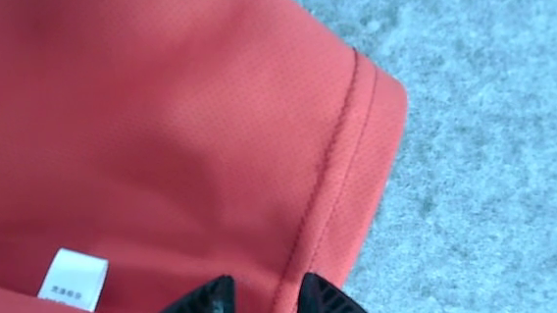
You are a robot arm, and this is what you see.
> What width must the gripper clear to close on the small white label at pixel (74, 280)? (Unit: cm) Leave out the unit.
1.7
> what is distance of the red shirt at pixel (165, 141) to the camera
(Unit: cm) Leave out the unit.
12.9
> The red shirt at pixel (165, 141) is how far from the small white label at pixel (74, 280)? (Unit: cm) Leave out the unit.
4.9
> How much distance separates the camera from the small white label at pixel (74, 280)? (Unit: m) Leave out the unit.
0.133
